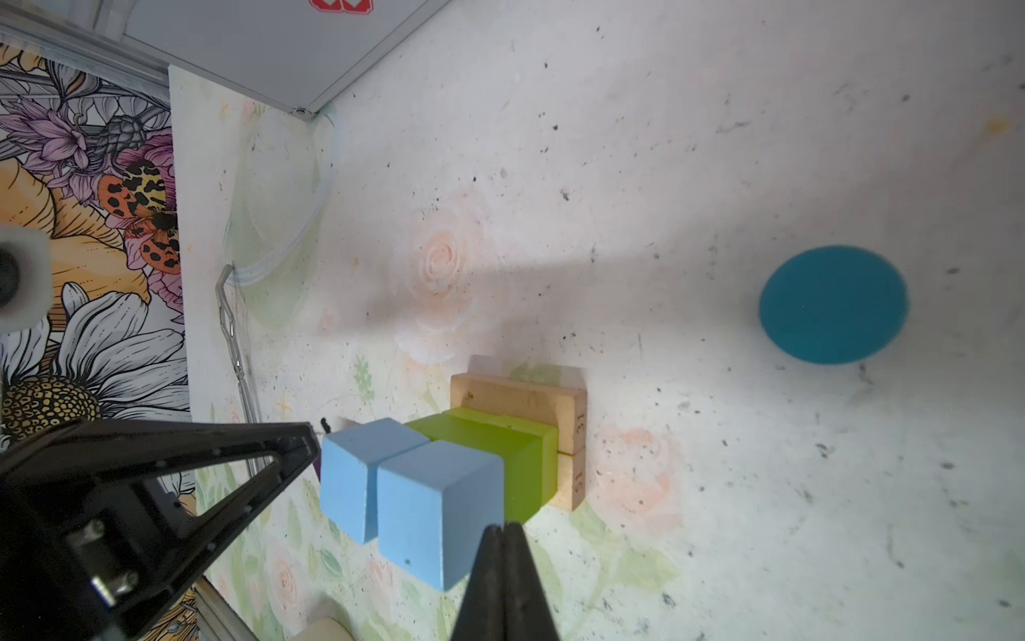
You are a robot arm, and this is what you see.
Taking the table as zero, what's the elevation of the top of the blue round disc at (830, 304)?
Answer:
31 millimetres
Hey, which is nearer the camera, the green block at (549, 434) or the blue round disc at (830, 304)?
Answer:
The blue round disc
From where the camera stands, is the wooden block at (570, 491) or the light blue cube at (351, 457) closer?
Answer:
The light blue cube
